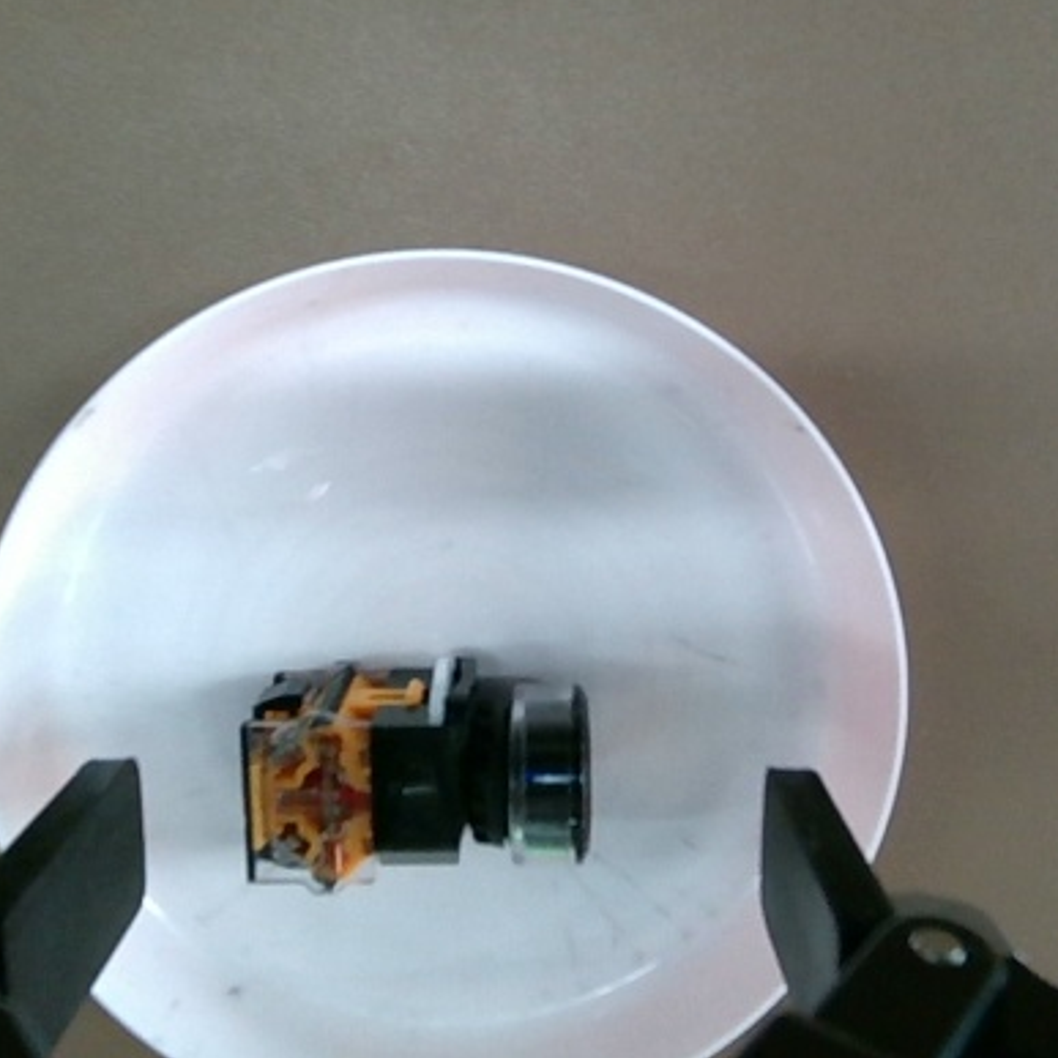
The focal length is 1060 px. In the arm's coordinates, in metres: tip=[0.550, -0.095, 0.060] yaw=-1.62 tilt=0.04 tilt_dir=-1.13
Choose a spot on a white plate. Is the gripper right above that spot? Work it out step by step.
White plate: at (425, 452)
Spot straight below the gripper: (466, 699)
Error right in the image ≈ -0.008 m
Error up in the image ≈ 0.046 m
Image right, in the arm's axes = (cos(yaw), sin(yaw)) = (cos(-1.62), sin(-1.62)) = (-0.049, -0.999)
Image up, in the arm's axes = (-sin(yaw), cos(yaw)) = (0.999, -0.049)
Move = error right × image right + error up × image up = -0.008 × (-0.049, -0.999) + 0.046 × (0.999, -0.049) = (0.046, 0.006) m
New position = tip + move = (0.550, -0.095) + (0.046, 0.006) = (0.596, -0.089) m
Length of the move = √(0.046² + 0.006²) = 0.046 m
Lined up (within 0.02 m)? 0.046 ≥ 0.02, so no
